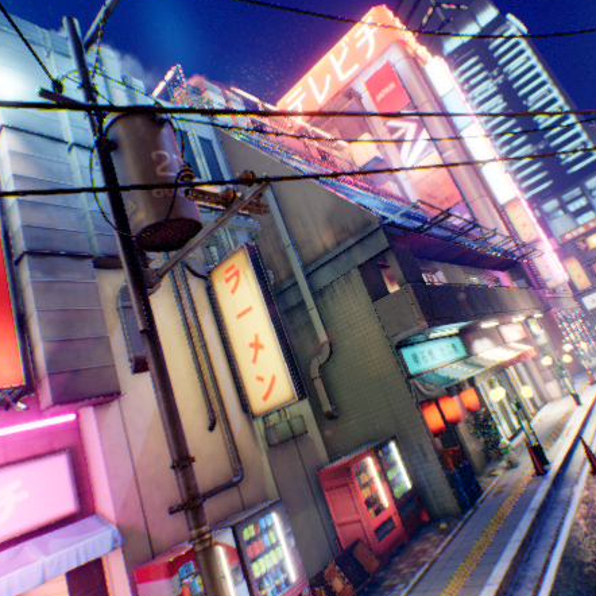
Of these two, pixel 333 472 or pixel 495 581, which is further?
pixel 333 472

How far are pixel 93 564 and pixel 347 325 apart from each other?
299 inches

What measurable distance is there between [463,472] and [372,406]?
8.88ft

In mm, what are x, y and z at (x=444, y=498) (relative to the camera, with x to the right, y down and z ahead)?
(3537, 4782, 10341)

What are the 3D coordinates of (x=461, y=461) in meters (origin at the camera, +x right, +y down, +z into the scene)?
(4.22, 4.17, 10.97)

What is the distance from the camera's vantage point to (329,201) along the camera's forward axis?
12.5 m

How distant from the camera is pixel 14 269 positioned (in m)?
7.07

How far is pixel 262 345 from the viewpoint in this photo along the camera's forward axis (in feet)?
28.7

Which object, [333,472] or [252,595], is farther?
[333,472]

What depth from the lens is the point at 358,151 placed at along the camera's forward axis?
33.5 metres

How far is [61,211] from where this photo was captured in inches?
306

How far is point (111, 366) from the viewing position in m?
7.19

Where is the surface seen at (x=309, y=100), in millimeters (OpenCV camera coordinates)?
(1165, -18700, 39988)

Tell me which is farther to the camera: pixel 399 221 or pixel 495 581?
pixel 399 221

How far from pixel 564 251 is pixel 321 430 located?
47.6 m

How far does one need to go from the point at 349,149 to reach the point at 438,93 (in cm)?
920

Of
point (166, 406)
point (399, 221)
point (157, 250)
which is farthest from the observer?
point (399, 221)

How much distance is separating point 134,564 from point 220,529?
4.14 ft

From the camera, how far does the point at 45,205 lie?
25.0 ft

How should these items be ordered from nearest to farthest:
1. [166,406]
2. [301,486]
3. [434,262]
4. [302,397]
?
[166,406] → [302,397] → [301,486] → [434,262]

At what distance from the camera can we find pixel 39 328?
671cm

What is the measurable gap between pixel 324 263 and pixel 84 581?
869 cm

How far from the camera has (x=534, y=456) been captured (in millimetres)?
10574
